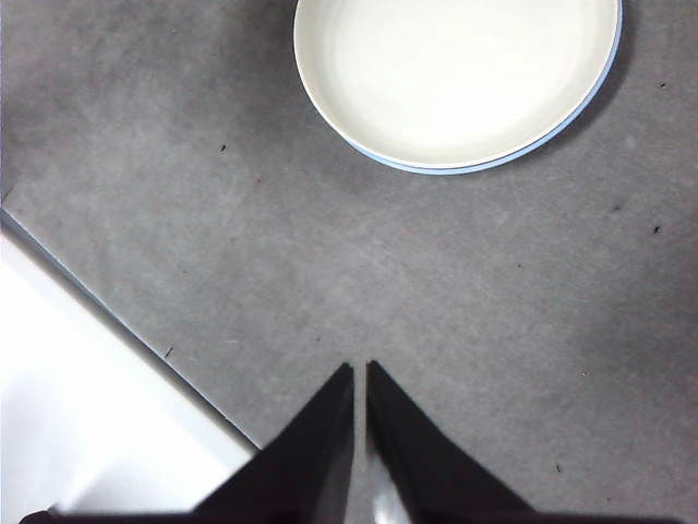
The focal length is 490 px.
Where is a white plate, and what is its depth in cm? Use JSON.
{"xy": [458, 76], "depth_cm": 33.3}
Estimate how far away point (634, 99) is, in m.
0.30
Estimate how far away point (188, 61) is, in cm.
40.4
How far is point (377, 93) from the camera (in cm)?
34.7
